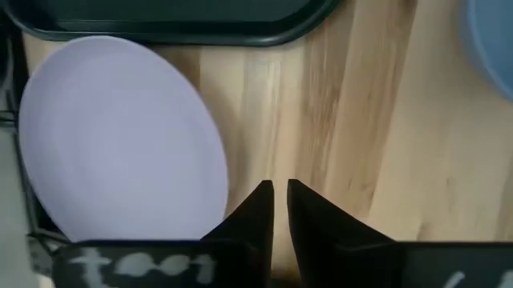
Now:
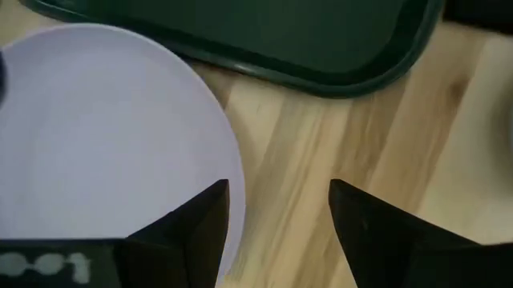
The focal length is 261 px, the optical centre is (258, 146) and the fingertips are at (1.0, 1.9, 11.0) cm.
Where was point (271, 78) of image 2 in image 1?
[228, 43]
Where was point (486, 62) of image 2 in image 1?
out of view
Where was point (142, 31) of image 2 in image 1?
[122, 31]
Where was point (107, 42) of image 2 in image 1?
[98, 49]
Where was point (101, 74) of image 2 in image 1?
[104, 75]
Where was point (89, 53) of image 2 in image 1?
[90, 61]
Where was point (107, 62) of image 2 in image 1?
[105, 64]
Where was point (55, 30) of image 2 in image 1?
[58, 52]
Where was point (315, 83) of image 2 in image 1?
[264, 36]
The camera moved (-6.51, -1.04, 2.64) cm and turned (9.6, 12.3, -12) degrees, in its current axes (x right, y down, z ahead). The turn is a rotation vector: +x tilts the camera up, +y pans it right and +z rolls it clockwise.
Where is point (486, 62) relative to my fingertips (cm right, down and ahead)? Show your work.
Same point in image 1: out of view, so can't triangulate
Depth ≈ 18.3 cm
Right of the camera ≈ 16.2 cm
Down from the camera ≈ -6.1 cm
From the fingertips = (right, down, depth) - fingertips = (16.2, -6.1, 18.3) - (1.0, 1.9, 11.0) = (15.2, -8.0, 7.3) cm
Between the fingers? no
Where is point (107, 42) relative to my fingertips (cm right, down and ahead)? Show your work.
Same point in image 1: (98, 49)
Lens distortion: small
Without the rotation = (98, 49) rotated by (-9.6, -12.3, 12) degrees = (46, 45)
Shift in x = 46 - 107 = -61 px
Pixels from centre = 46 - 258 = -212 px
Depth = (focal length * move right - pixels from centre * move ahead) / shift = (261 * (-6.51) - (-212) * 2.64) / (-61) = (-1699.11 - (-559.68)) / (-61) = -1139.43 / (-61) = 18.7 cm
Right of the camera ≈ -11.0 cm
Down from the camera ≈ -7.6 cm
From the fingertips = (right, down, depth) - fingertips = (-11.0, -7.6, 18.7) - (1.0, 1.9, 11.0) = (-12.0, -9.5, 7.7) cm
Between the fingers? no
